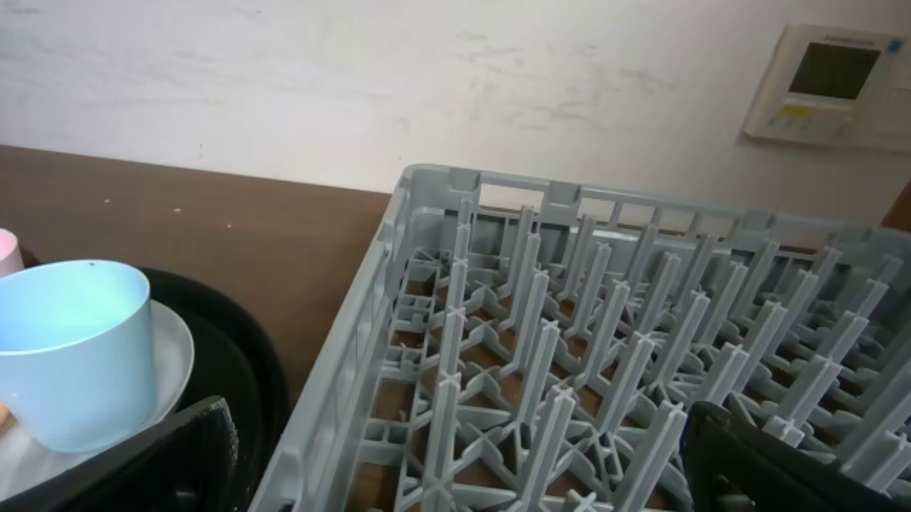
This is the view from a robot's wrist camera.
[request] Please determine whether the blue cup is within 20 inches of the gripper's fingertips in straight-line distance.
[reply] yes
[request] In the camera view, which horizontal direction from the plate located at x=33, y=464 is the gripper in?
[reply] right
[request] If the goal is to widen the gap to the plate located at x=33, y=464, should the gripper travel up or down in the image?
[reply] up
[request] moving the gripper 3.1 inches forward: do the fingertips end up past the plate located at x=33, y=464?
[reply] no
